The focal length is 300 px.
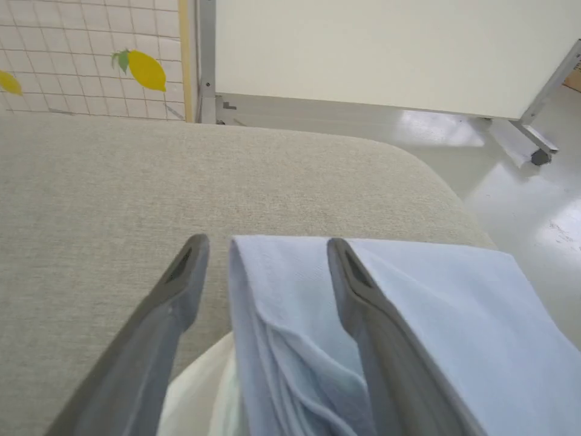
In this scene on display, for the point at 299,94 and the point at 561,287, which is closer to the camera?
the point at 561,287

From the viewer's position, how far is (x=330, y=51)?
2.882 ft

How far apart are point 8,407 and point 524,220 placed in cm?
110.2

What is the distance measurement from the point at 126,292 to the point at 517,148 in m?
1.411

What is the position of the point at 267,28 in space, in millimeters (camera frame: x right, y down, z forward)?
(-60, -508, 796)

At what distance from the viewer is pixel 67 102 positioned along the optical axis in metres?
0.666

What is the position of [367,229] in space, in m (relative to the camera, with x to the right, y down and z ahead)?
(0.060, 0.009, 0.241)

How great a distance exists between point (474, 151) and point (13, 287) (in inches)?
49.86

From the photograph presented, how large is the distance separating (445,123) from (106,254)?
1373 millimetres

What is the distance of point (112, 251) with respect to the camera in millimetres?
170

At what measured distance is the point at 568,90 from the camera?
190.7 cm

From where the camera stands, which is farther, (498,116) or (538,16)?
(498,116)

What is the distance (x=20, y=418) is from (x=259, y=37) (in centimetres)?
90.8

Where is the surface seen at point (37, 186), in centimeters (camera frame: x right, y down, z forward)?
(-17.6, -2.2, 19.0)

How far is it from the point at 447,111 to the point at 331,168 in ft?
3.381

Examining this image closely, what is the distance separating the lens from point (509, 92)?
1101mm

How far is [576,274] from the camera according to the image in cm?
77.5

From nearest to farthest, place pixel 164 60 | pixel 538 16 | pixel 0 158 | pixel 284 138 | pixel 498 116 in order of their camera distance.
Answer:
1. pixel 0 158
2. pixel 284 138
3. pixel 164 60
4. pixel 538 16
5. pixel 498 116

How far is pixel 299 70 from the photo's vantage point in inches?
35.45

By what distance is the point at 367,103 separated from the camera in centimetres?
103.6

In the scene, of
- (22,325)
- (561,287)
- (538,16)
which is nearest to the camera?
(22,325)

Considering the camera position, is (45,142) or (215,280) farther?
(45,142)

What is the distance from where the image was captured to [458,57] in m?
0.970
